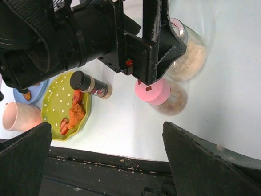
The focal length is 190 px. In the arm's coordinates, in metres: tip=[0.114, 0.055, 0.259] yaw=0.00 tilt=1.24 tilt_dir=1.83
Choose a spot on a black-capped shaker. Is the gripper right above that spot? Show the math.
Black-capped shaker: pixel (91, 85)
Where the gripper would land: (192, 142)
Error right in the picture ≈ -0.173 m
Error up in the picture ≈ 0.124 m
Picture right, in the arm's axes = (cos(yaw), sin(yaw)) = (cos(0.00), sin(0.00)) = (1.000, 0.000)
Picture up, in the arm's axes = (-sin(yaw), cos(yaw)) = (0.000, 1.000)
Move = error right * picture right + error up * picture up = -0.173 * (1.000, 0.000) + 0.124 * (0.000, 1.000) = (-0.173, 0.124) m
Goal = tip + move = (0.114, 0.055) + (-0.173, 0.124) = (-0.059, 0.179) m
Length of the move = sqrt((-0.173)^2 + 0.124^2) = 0.213 m
Lined up (within 0.02 m)? 0.213 >= 0.02, so no
